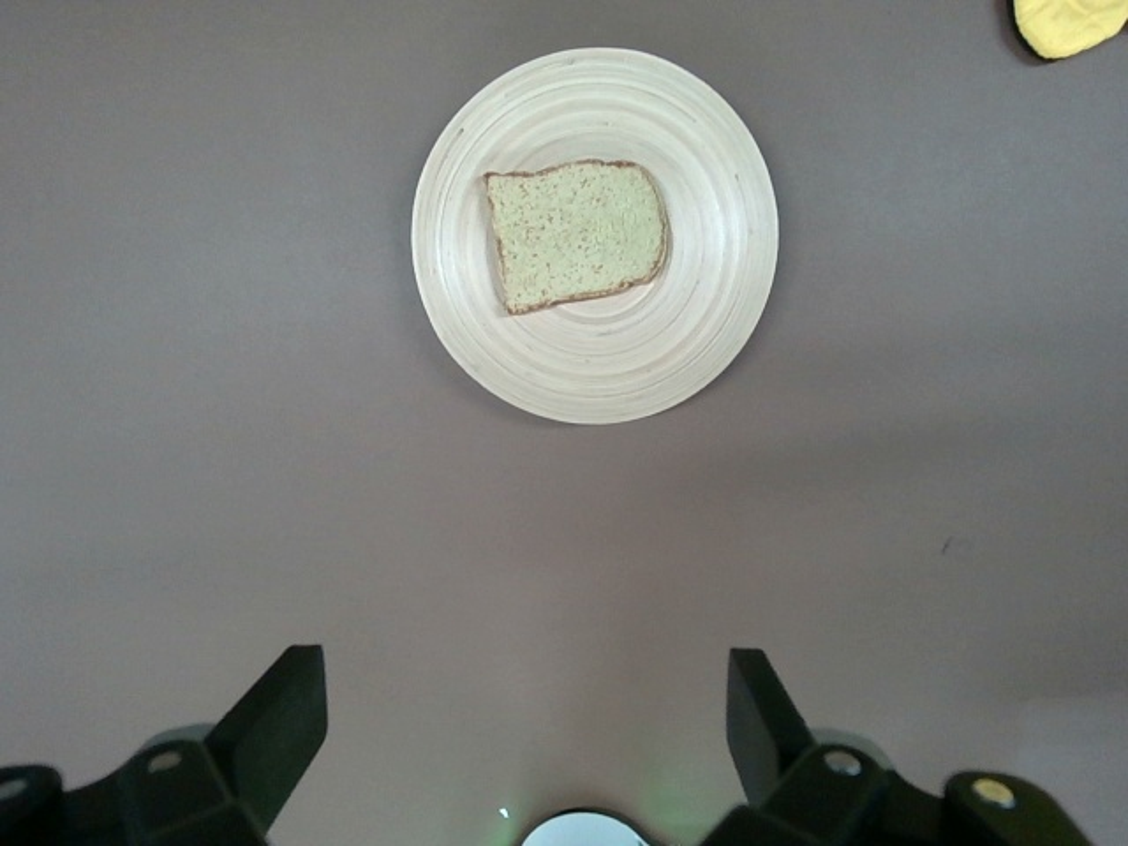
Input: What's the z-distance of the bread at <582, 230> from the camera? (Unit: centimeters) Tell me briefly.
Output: The bread at <582, 230> has a depth from the camera of 57.3 centimeters.
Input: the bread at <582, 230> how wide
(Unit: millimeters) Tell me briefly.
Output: The bread at <582, 230> is roughly 144 millimeters across.
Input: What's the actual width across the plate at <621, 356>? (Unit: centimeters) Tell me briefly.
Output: The plate at <621, 356> is approximately 30.4 centimeters in width.
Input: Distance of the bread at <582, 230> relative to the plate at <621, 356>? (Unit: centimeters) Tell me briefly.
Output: Measured in 3D, the distance from the plate at <621, 356> to the bread at <582, 230> is 11.2 centimeters.
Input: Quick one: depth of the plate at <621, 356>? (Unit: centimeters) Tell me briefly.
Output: The plate at <621, 356> lies at roughly 59.9 centimeters from the camera.
